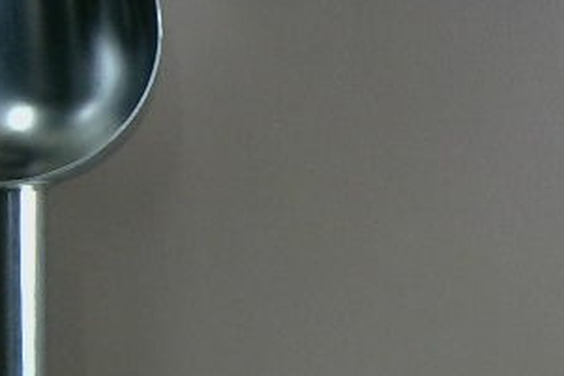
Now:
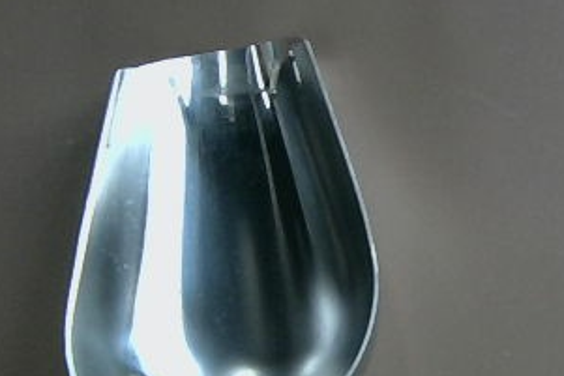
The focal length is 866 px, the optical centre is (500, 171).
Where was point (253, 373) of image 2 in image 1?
[30, 109]
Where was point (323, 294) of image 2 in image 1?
[106, 45]
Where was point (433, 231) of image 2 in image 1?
[221, 6]
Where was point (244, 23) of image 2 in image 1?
out of view
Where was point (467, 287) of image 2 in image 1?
[247, 63]
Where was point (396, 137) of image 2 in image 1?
out of view
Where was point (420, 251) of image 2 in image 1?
[206, 23]
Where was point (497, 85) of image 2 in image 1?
out of view
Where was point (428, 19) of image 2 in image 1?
out of view
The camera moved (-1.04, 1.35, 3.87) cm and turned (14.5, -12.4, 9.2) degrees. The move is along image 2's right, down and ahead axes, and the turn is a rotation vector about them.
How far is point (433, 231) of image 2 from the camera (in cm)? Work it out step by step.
In image 1: (221, 6)
Lens distortion: small
With the camera's turn undone = (221, 6) rotated by (-14.5, 12.4, -9.2) degrees = (415, 259)
Parallax in y = 259 - 231 = 28 px
Pixels from centre = 259 - 171 = 88 px
Depth = (focal length · move down - pixels from centre · move ahead) / parallax = (866 · 1.35 - 88 · 3.87) / 28 = (1169.1 - 340.56) / 28 = 828.54 / 28 = 29.6 cm
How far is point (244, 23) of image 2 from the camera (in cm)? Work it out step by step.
In image 1: out of view, so can't triangulate
Depth by eye ≈ 32.0 cm
